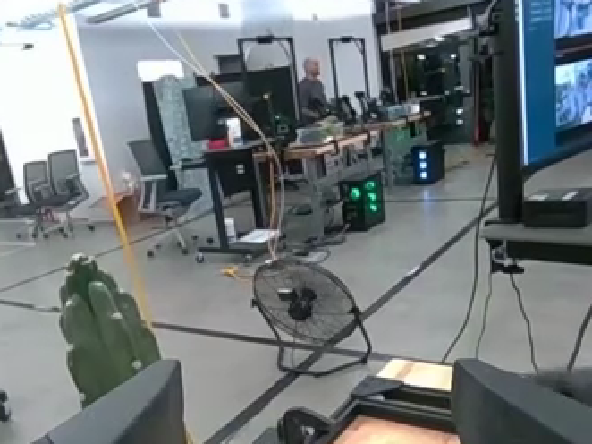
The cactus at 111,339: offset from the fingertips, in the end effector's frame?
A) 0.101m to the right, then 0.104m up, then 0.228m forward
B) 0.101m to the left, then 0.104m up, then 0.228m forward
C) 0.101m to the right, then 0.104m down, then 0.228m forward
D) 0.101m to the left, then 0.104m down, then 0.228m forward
D

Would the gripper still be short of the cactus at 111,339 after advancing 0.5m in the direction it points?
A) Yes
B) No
B

